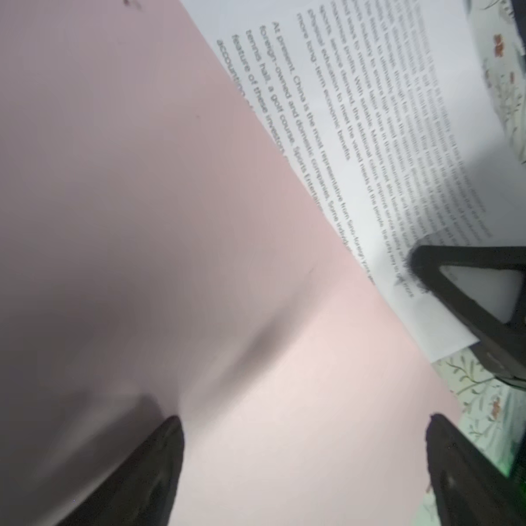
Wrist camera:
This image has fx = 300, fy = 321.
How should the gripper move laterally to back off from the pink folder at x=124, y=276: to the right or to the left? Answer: right
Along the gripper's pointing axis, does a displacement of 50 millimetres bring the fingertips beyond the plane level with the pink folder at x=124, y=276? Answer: yes
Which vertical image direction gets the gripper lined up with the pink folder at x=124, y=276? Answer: up
